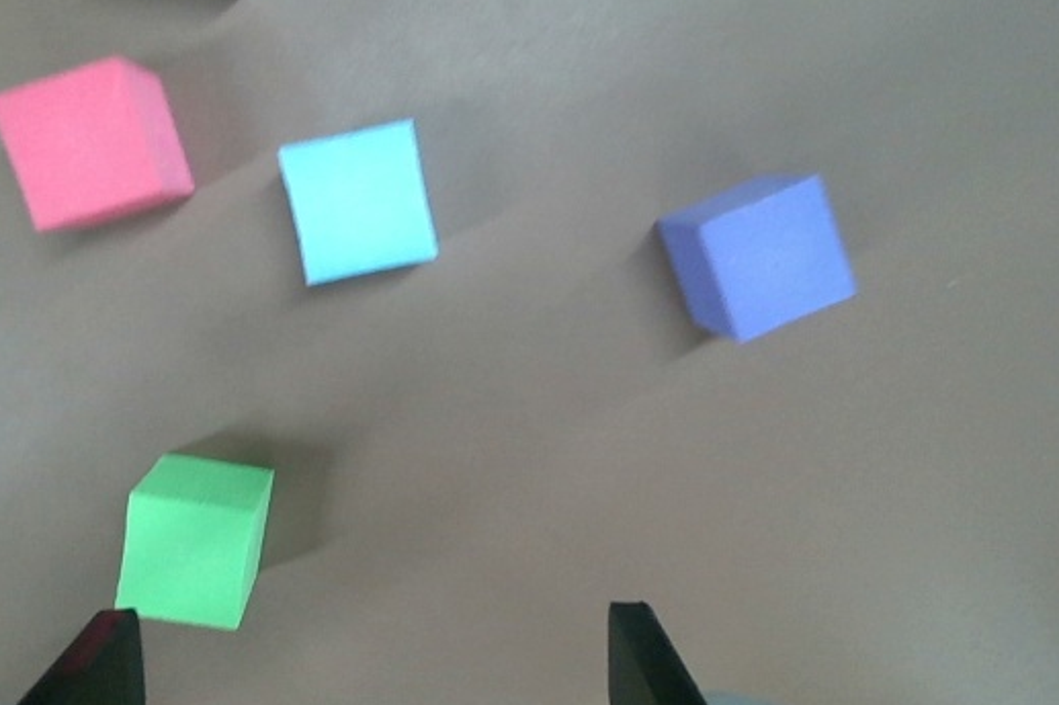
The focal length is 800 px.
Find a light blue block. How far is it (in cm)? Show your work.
Position in the image: (359, 199)
Edge pixels: (344, 134), (374, 272)
Apparent span = sqrt((374 - 344)^2 + (272 - 134)^2) = 141 px
Real span ≈ 6.2 cm
Distance from the camera = focal length * real span / apparent span = 800 * 6.2 / 141 = 35.2 cm
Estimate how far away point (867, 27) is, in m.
0.405
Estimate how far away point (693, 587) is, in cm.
45.5
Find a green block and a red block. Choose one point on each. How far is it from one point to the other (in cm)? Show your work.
Green block: pixel (195, 537), depth ≈ 37.4 cm
Red block: pixel (91, 142), depth ≈ 34.1 cm
Offset in the image plane ≈ 18.3 cm
Depth offset = 37.4 - 34.1 = 3.3 cm
Total distance = sqrt(offset in the image plane^2 + depth offset^2) = sqrt(18.3^2 + 3.3^2) = 18.6 cm
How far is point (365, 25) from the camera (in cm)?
39.4
